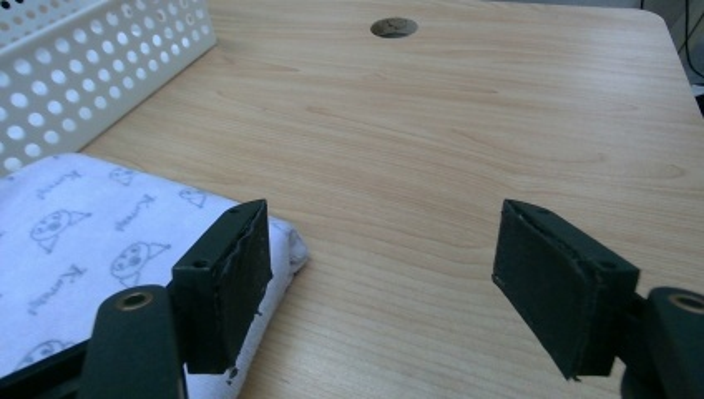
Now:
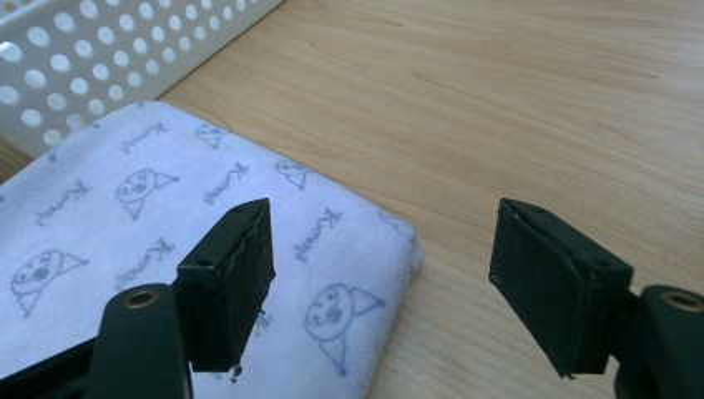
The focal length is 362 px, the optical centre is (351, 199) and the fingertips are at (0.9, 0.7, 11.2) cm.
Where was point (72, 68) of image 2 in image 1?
out of view
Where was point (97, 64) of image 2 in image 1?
[12, 125]
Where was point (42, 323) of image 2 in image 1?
out of view
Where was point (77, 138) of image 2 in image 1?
out of view
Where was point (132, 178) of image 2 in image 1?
[46, 219]
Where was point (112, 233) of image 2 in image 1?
[25, 267]
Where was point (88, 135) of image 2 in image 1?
[4, 187]
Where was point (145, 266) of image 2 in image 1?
[57, 290]
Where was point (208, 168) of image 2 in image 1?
[119, 202]
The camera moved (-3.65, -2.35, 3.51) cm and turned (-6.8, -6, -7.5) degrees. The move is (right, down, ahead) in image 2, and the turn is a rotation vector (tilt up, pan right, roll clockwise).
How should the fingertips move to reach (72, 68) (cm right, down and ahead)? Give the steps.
Same point in image 1: out of view, so can't triangulate
Depth ≈ 20.1 cm
Right of the camera ≈ -15.7 cm
Down from the camera ≈ -7.3 cm
Offset = (right, down, depth) − fingertips = (-15.7, -7.3, 20.1) − (0.9, 0.7, 11.2) = (-16.6, -8.0, 8.9) cm
Would closing now pinch that exact spot? no
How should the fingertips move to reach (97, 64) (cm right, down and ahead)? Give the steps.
Same point in image 1: (12, 125)
Lens distortion: small
With the camera's turn undone = (12, 125) rotated by (6.8, 6, 7.5) degrees = (80, 48)
Shift in x = 80 − 97 = -17 px
Pixels from centre = 80 − 351 = -271 px
Depth = (focal length × move right − pixels from centre × move ahead) ÷ shift = (362 × (-3.65) − (-271) × 3.51) ÷ (-17) = (-1321.3 − (-951.21)) ÷ (-17) = -370.09 ÷ (-17) = 21.8 cm
Right of the camera ≈ -15.5 cm
Down from the camera ≈ -8.2 cm
Offset = (right, down, depth) − fingertips = (-15.5, -8.2, 21.8) − (0.9, 0.7, 11.2) = (-16.4, -8.9, 10.6) cm
Would closing now pinch that exact spot? no
